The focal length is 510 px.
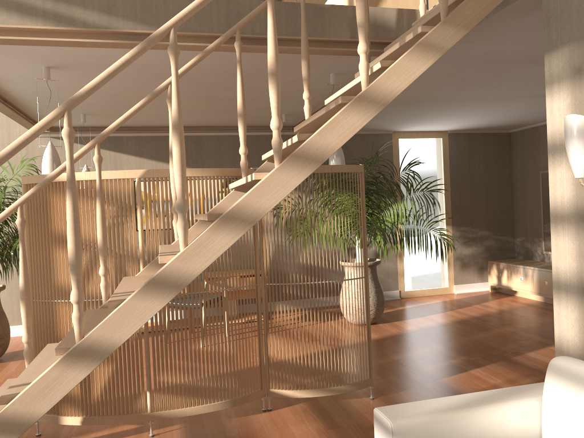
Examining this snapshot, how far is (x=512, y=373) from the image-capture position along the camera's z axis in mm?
3934

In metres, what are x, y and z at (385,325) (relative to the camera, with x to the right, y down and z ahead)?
(1.05, 1.20, 5.71)

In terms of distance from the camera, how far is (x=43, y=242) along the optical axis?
10.2ft

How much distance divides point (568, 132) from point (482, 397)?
1.18 m

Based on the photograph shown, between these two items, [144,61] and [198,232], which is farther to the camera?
[144,61]

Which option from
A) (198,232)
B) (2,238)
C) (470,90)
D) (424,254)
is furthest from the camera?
(424,254)

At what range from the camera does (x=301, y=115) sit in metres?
6.07

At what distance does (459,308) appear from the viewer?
21.0 ft

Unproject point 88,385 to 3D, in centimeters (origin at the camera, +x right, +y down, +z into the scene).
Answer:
(-124, 102, 309)

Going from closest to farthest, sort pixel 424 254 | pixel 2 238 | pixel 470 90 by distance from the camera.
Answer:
pixel 470 90 → pixel 2 238 → pixel 424 254

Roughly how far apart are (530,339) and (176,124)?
4.24 metres

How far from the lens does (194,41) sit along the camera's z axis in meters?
3.18

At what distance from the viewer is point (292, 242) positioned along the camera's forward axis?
3357 millimetres

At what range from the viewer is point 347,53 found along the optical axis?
3.45 m

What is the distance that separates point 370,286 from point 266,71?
8.96 ft

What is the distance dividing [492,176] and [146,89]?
538 cm

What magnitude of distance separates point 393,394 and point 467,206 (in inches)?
181

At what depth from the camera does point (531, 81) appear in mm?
4537

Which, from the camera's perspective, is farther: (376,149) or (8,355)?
(376,149)

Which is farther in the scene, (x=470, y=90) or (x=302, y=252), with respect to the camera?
(x=302, y=252)

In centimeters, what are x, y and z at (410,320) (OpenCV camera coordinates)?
(137, 118, 587)

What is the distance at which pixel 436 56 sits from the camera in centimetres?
235

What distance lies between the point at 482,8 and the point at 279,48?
1309mm
